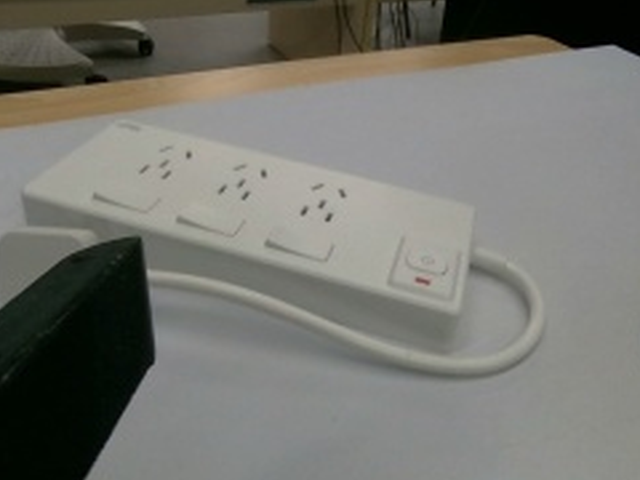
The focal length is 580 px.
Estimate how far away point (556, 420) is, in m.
0.234
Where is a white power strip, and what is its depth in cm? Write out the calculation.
Location: (332, 241)
Edge pixels: (43, 173), (461, 281)
Span in pixels = sqrt((461 - 43)^2 + (281 - 173)^2) = 432 px
Real span ≈ 20.8 cm
Depth = focal length * real span / span in pixels = 580 * 20.8 / 432 = 27.9 cm
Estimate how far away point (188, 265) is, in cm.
26.7
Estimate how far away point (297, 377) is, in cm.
23.7
